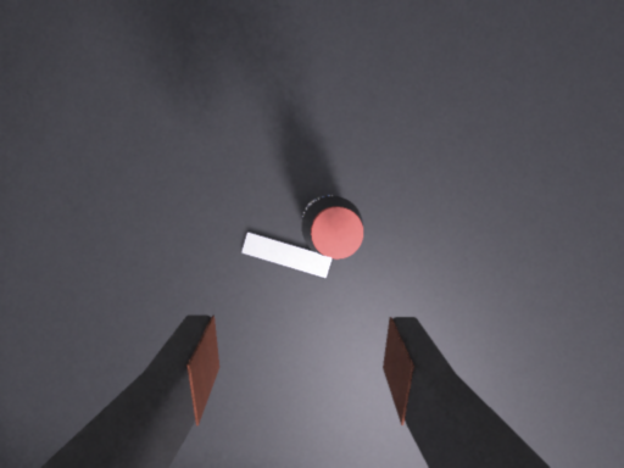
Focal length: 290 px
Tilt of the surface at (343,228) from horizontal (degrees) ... 0
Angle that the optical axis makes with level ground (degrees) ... 83
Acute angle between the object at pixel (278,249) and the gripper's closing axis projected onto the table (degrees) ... 16
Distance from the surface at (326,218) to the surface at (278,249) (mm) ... 123
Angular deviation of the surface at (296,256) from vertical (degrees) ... 90
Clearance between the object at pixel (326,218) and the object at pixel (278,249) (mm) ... 13
